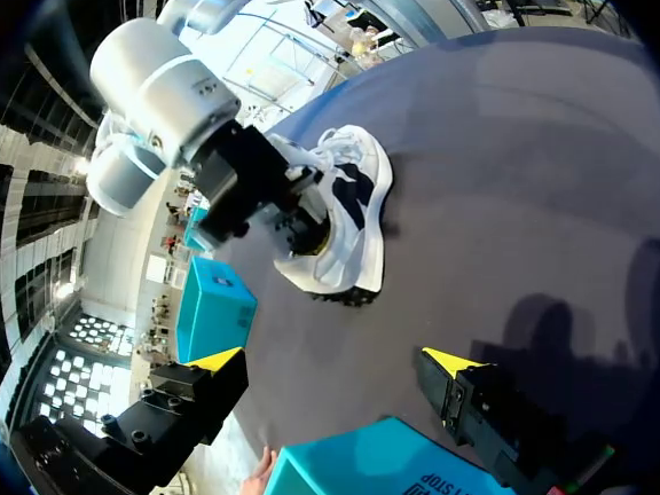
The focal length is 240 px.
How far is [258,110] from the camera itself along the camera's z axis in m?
3.595

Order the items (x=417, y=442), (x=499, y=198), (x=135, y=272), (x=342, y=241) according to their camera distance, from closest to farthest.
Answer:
(x=417, y=442) → (x=499, y=198) → (x=342, y=241) → (x=135, y=272)

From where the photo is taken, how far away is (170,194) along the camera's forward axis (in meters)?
6.131

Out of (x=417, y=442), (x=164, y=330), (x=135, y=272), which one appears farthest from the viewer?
(x=164, y=330)

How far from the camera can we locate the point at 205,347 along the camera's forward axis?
1.556 ft

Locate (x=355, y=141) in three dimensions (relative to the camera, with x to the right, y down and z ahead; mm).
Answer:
(36, -152, 323)

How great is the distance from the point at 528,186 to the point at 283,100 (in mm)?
4312

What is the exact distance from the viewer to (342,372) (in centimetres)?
29.2

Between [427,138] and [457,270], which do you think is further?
[427,138]

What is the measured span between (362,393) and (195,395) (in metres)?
0.252

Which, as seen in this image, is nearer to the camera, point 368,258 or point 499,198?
point 499,198

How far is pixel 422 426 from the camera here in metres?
0.185

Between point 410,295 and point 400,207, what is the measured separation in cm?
11.6

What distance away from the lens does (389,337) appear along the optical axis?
10.20 inches

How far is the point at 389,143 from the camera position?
362 millimetres

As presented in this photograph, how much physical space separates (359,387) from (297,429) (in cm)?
16.2

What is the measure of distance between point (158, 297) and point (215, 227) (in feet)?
27.573

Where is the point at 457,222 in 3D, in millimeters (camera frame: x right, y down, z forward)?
(139, -28, 237)

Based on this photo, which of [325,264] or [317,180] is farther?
[325,264]

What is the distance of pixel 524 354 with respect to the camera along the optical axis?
0.467 feet

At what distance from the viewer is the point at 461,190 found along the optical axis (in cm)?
24.3

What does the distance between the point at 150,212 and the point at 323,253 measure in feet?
26.168

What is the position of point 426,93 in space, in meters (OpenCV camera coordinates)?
(0.161, -0.264, 0.326)
